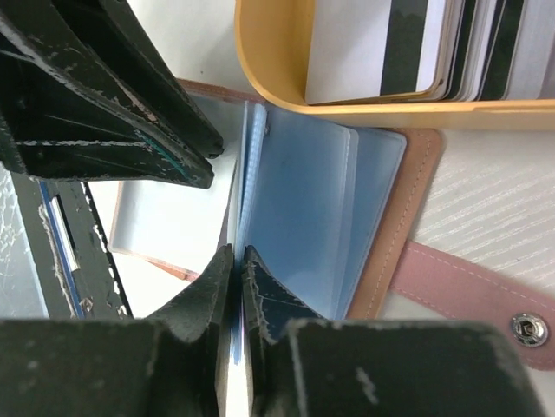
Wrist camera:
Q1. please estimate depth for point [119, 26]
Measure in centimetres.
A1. 13.3 cm

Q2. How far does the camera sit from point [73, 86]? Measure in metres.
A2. 0.114 m

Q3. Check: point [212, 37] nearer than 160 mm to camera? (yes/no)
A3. no

